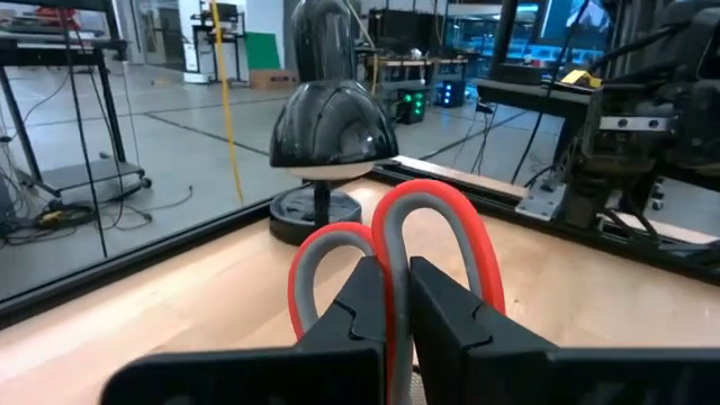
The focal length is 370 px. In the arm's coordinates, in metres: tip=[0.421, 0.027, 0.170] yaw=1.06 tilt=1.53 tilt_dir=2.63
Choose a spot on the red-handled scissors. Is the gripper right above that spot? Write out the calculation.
Red-handled scissors: at (394, 242)
Where the gripper would land: (396, 269)
Error right in the picture ≈ -0.003 m
Error up in the picture ≈ -0.003 m
Picture right, in the arm's axes = (cos(yaw), sin(yaw)) = (cos(1.06), sin(1.06)) = (0.489, 0.872)
Picture up, in the arm's axes = (-sin(yaw), cos(yaw)) = (-0.872, 0.489)
Move = error right × picture right + error up × picture up = -0.003 × (0.489, 0.872) + (-0.003) × (-0.872, 0.489) = (0.001, -0.004) m
Target = tip + move = (0.421, 0.027) + (0.001, -0.004) = (0.422, 0.023) m
Distance to move = √(0.001² + (-0.004)²) = 0.004 m
Lined up (within 0.02 m)? 0.004 < 0.02, so yes
